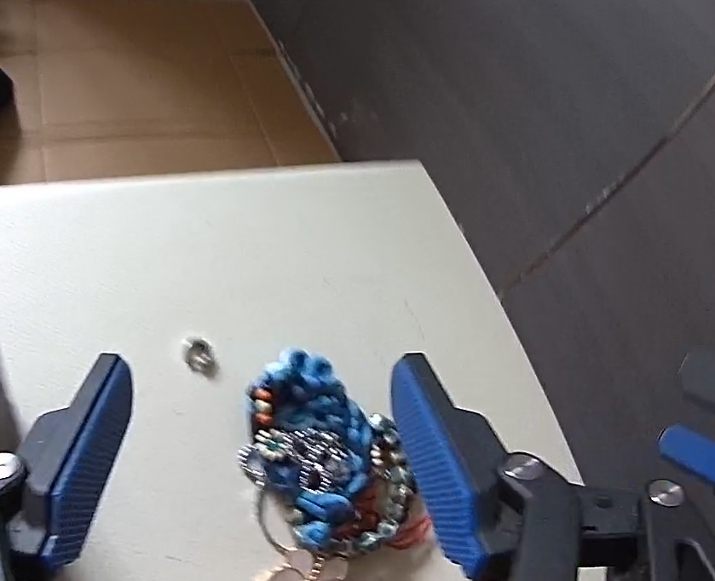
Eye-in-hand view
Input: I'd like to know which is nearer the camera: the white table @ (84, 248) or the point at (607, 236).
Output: The white table @ (84, 248), by the look of it.
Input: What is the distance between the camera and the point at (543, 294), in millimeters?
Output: 693 mm.
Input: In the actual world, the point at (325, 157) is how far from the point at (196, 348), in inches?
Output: About 32.3 in, straight-line.
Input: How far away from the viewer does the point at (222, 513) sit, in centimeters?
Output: Its depth is about 20.1 cm.
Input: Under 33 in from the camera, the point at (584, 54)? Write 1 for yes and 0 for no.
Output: 1
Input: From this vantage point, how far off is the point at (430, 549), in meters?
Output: I'd say 0.233 m.
